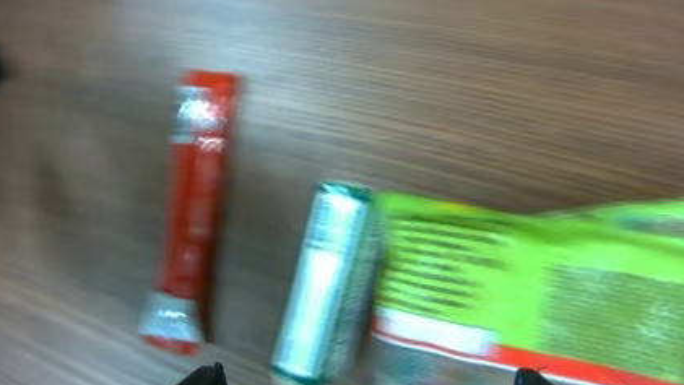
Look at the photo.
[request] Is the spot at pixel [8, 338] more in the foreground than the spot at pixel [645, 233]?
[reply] nope
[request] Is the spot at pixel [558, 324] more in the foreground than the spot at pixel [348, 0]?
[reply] yep
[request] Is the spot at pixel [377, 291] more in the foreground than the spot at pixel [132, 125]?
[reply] yep
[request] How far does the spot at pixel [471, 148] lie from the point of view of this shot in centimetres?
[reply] 24.8 cm
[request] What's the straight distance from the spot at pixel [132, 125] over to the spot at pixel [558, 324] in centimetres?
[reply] 25.4 cm
